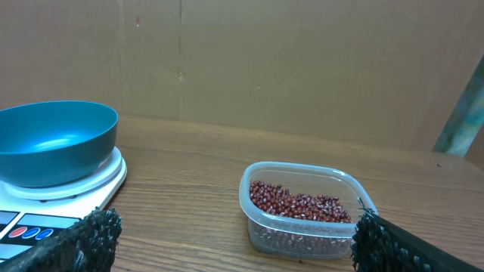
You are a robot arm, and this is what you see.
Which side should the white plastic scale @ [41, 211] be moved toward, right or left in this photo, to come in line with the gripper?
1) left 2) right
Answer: 2)
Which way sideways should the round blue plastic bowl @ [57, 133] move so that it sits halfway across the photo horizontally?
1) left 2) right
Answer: 2)
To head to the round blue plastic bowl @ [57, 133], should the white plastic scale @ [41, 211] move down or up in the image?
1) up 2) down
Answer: 1)
